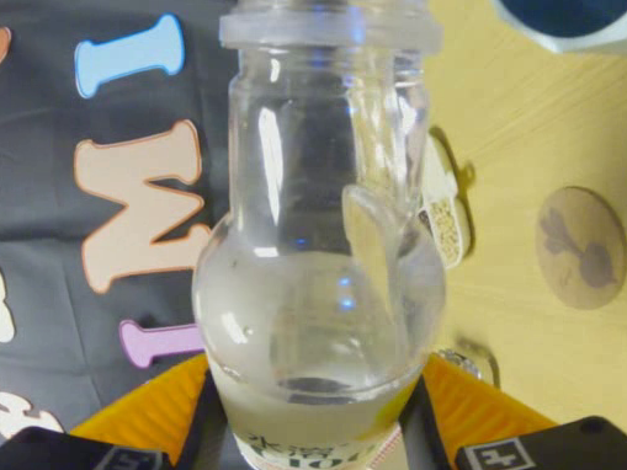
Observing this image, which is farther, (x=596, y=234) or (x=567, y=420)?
(x=567, y=420)

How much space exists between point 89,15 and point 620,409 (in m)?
1.244

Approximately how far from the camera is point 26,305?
2.624 ft

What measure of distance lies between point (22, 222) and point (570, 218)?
104.0 centimetres

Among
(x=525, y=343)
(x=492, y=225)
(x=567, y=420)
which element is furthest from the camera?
(x=492, y=225)

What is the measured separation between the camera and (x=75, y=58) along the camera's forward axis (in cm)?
77.8

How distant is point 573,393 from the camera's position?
230 millimetres

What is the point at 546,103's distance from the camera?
220 mm

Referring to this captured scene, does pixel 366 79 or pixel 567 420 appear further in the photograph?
pixel 567 420

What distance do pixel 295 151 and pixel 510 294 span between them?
0.303 metres

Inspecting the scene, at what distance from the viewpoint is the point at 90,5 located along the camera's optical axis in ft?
2.496

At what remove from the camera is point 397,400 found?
102 millimetres

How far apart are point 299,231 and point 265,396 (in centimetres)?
4.9

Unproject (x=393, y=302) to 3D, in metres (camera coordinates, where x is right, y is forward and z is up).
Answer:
(0.017, 0.087, -0.017)

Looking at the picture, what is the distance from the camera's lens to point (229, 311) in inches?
3.52

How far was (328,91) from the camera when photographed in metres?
0.068

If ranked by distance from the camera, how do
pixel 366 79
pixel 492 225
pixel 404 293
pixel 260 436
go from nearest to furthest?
1. pixel 366 79
2. pixel 404 293
3. pixel 260 436
4. pixel 492 225

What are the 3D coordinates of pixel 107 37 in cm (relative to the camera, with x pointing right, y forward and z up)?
(-50.7, 77.4, 53.3)

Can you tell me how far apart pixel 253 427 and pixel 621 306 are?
20.9 centimetres

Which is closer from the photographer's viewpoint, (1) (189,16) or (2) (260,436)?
(2) (260,436)

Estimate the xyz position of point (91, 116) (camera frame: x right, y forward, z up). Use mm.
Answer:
(-510, 785, 297)

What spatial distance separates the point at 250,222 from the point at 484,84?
0.947 ft

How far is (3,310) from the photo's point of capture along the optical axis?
0.802 metres
